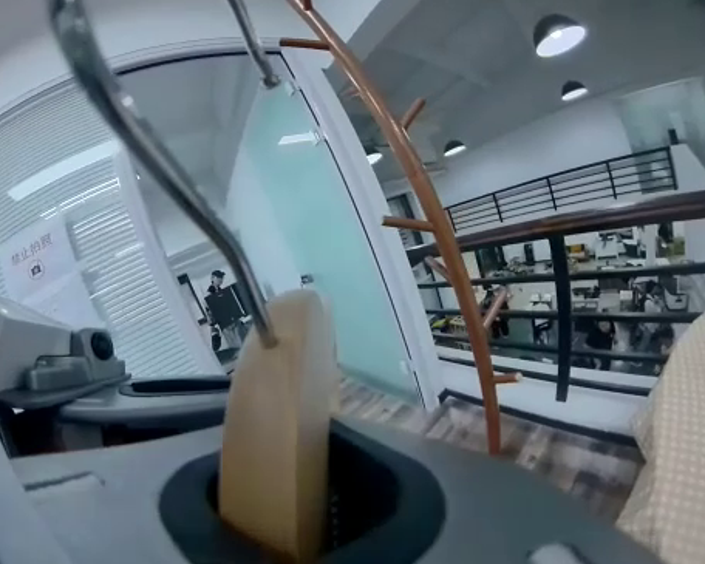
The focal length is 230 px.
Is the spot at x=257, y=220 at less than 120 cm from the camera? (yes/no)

no

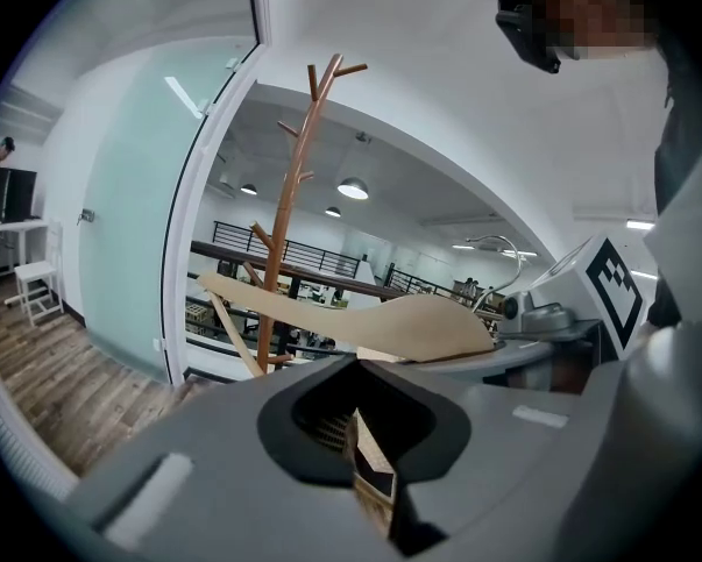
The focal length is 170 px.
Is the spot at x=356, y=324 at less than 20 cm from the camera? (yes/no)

yes

